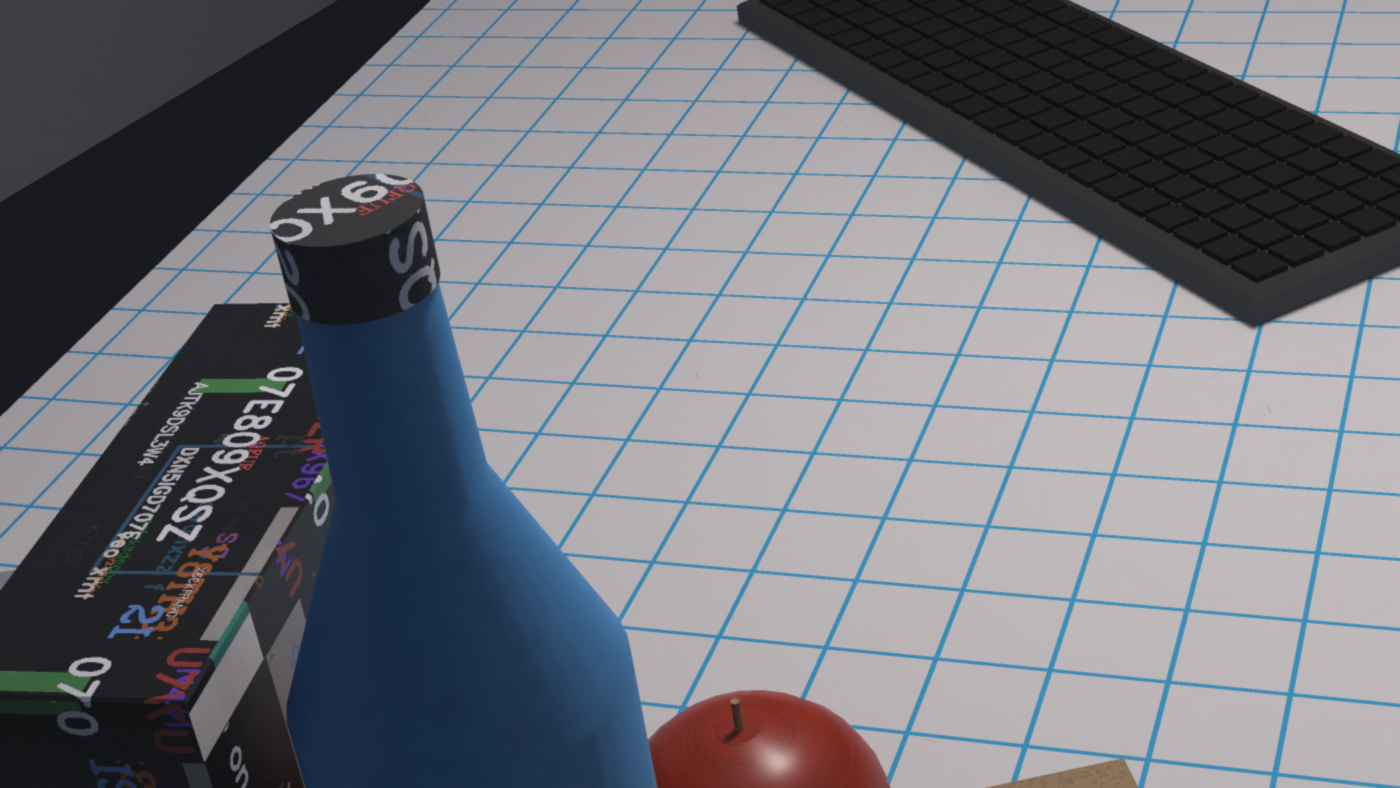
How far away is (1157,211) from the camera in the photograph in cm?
100.3

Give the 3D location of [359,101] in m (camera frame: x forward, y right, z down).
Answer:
(1.267, -0.184, -0.158)

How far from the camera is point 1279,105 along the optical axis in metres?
1.07

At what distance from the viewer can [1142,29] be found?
3.966ft

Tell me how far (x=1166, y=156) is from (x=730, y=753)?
490 mm

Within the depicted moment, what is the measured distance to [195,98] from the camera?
145.15 inches

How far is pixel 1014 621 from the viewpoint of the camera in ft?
2.63

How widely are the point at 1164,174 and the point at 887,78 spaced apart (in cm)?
18.4

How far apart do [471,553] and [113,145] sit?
10.622 ft

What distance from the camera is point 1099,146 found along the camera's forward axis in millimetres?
1063

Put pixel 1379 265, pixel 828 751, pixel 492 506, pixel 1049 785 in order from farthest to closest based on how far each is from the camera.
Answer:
pixel 1379 265 → pixel 828 751 → pixel 1049 785 → pixel 492 506

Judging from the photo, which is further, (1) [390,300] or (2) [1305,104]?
(2) [1305,104]

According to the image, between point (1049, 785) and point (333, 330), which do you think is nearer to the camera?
point (333, 330)

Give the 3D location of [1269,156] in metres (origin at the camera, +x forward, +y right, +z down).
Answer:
(1.033, 0.251, -0.105)

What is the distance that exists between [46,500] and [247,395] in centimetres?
39.2

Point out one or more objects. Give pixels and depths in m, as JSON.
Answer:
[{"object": "keyboard", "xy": [1120, 138], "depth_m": 1.070}]

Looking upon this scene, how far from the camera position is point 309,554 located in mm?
553

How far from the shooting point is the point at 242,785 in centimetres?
51.7
